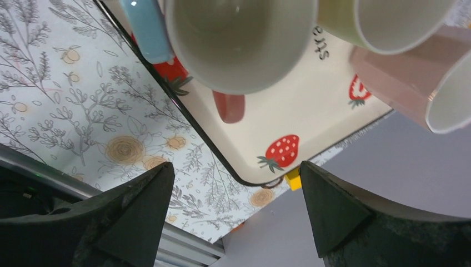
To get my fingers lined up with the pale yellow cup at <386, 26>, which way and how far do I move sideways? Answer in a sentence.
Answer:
In the left-right direction, the pale yellow cup at <386, 26> is displaced from the claw by 0.112 m right.
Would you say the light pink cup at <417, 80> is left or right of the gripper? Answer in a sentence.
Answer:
In the photo, the light pink cup at <417, 80> is found to the right of the gripper.
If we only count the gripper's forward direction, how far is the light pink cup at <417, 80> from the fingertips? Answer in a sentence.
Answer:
Counting only the direction the gripper points, the light pink cup at <417, 80> is ahead of the jaw tips by 0.074 m.
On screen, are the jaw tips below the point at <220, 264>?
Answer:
No.
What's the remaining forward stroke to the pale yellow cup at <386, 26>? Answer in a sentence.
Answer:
The forward distance from the fingertips along the tool axis to the pale yellow cup at <386, 26> is 0.095 m.
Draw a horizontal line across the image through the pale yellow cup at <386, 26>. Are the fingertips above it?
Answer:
No.
